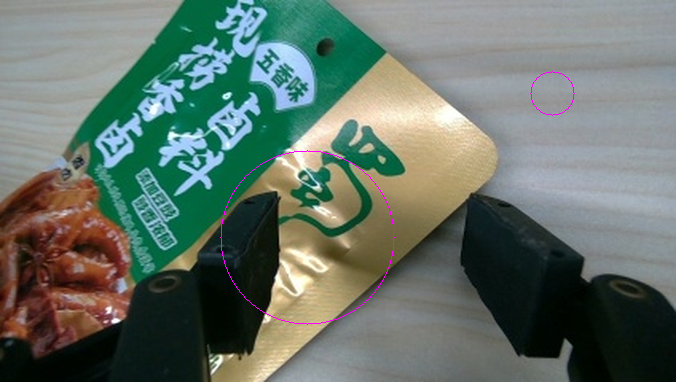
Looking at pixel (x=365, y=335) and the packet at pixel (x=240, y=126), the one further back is the packet at pixel (x=240, y=126).
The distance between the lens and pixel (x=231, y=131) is 148 millimeters.
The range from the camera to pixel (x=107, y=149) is 160 millimeters.
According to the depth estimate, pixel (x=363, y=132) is 130 millimeters from the camera.
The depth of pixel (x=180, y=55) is 166 millimeters.
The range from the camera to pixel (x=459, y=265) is 117 millimeters.
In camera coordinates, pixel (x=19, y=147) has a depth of 197 millimeters.
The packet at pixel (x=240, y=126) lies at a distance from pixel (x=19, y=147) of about 149 millimeters.
